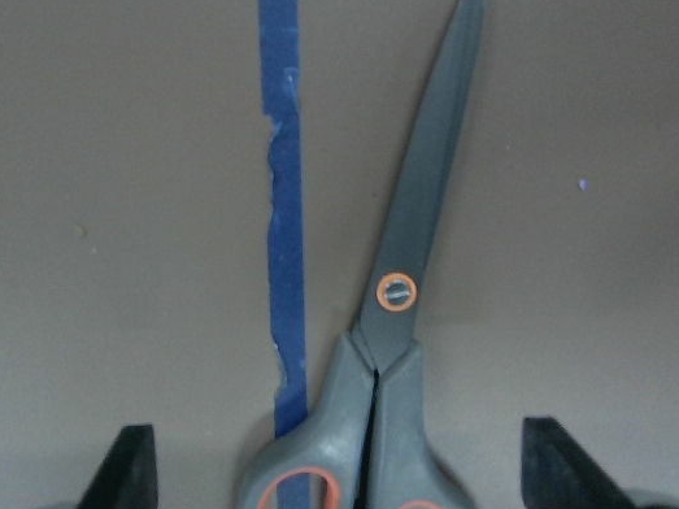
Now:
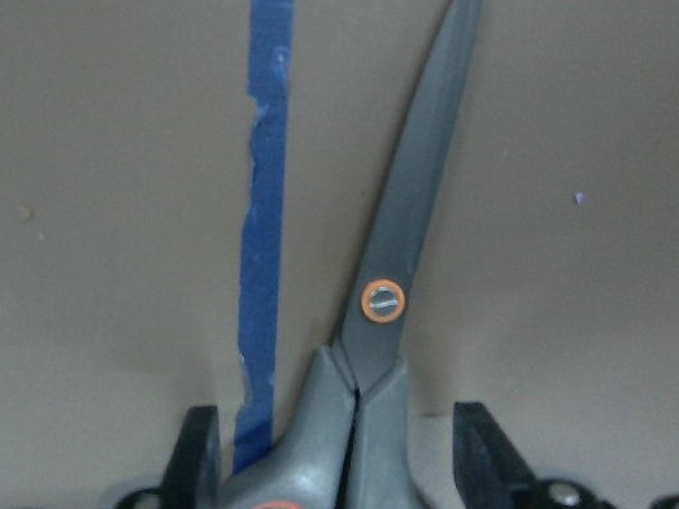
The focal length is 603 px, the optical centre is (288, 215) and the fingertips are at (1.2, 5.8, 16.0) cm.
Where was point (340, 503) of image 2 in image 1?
[364, 469]
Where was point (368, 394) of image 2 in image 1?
[386, 374]
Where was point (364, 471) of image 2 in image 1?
[384, 442]
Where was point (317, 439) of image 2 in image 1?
[341, 413]
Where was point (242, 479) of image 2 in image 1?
[277, 446]
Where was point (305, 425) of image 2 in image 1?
[330, 401]
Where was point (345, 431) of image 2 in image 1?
[366, 407]
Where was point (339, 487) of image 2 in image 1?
[362, 455]
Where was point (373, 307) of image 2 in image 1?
[387, 297]
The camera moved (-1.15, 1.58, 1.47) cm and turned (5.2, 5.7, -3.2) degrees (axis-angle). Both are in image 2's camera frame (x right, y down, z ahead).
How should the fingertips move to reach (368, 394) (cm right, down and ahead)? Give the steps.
Match in image 1: (386, 374)
Lens distortion: small
With the camera's turn undone = (386, 374) rotated by (-5.2, -5.7, 3.2) degrees = (316, 436)
Disparity in x = 316 - 368 = -52 px
Pixels from centre = 316 - 288 = 28 px
Depth = (focal length × move right - pixels from centre × move ahead) / disparity = (603 × (-1.15) - 28 × 1.47) / (-52) = (-693.45 - 41.16) / (-52) = -734.61 / (-52) = 14.1 cm
Right of the camera = (x - centre x) × depth / focal length = (368 - 288) × 14.1 / 603 = 1.9 cm
Down from the camera = (y - centre y) × depth / focal length = (394 - 215) × 14.1 / 603 = 4.2 cm
Offset = (right, down, depth) - fingertips = (1.9, 4.2, 14.1) - (1.2, 5.8, 16.0) = (0.7, -1.6, -1.9) cm
Would closing now pinch that exact spot? maybe
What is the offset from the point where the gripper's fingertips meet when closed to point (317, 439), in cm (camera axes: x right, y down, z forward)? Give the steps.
Match in image 1: (341, 413)
Lens distortion: small
With the camera's turn undone = (341, 413) rotated by (-5.2, -5.7, 3.2) degrees = (269, 476)
Disparity in x = 269 - 317 = -48 px
Pixels from centre = 269 - 288 = -19 px
Depth = (focal length × move right - pixels from centre × move ahead) / disparity = (603 × (-1.15) - (-19) × 1.47) / (-48) = (-693.45 - (-27.93)) / (-48) = -665.52 / (-48) = 13.9 cm
Right of the camera = (x - centre x) × depth / focal length = (317 - 288) × 13.9 / 603 = 0.7 cm
Down from the camera = (y - centre y) × depth / focal length = (439 - 215) × 13.9 / 603 = 5.2 cm
Offset = (right, down, depth) - fingertips = (0.7, 5.2, 13.9) - (1.2, 5.8, 16.0) = (-0.5, -0.6, -2.1) cm
Would closing now pinch that exact spot? yes
